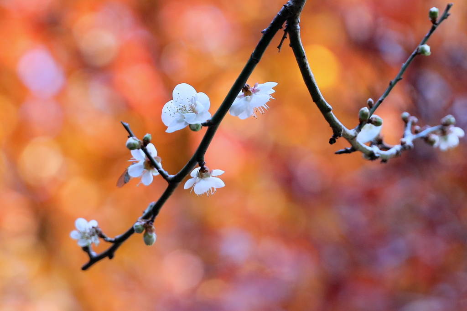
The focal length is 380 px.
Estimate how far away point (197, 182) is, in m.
0.176
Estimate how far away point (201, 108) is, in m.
0.159
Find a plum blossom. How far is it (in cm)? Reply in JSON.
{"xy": [185, 108], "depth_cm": 17.6}
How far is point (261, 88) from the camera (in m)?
0.174
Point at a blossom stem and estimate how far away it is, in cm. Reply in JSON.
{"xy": [149, 155], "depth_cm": 16.7}
